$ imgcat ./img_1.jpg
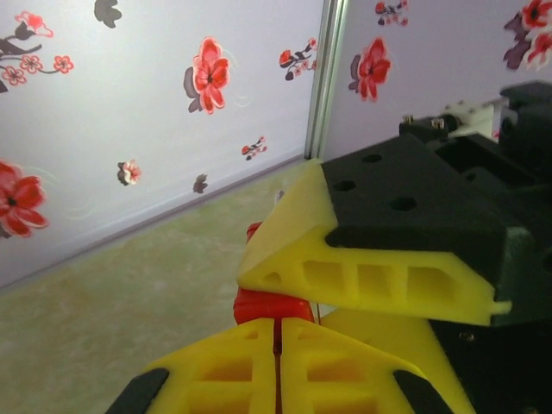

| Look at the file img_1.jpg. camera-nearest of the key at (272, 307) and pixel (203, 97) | key at (272, 307) |
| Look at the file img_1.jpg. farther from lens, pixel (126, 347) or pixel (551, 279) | pixel (126, 347) |
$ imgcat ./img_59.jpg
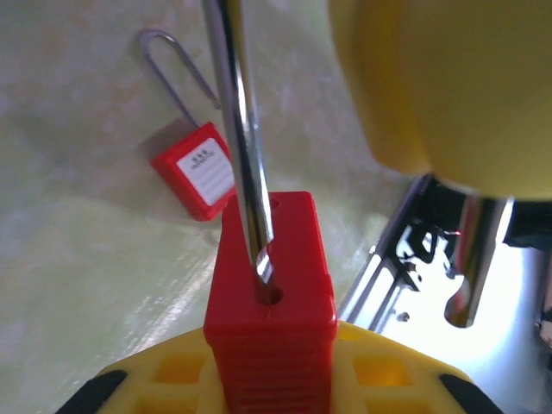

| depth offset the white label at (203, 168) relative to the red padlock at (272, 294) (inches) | 5.3 |
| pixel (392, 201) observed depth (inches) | 13.2 |
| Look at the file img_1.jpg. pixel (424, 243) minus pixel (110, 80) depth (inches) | -15.4 |
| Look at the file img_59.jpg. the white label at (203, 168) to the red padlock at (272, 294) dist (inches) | 5.7 |
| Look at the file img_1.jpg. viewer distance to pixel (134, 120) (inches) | 20.0 |
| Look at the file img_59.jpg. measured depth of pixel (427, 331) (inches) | 14.7 |
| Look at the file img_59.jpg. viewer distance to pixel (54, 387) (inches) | 6.4 |
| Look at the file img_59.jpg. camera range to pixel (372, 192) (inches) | 12.4 |
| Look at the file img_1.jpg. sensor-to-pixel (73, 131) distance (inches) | 17.9 |
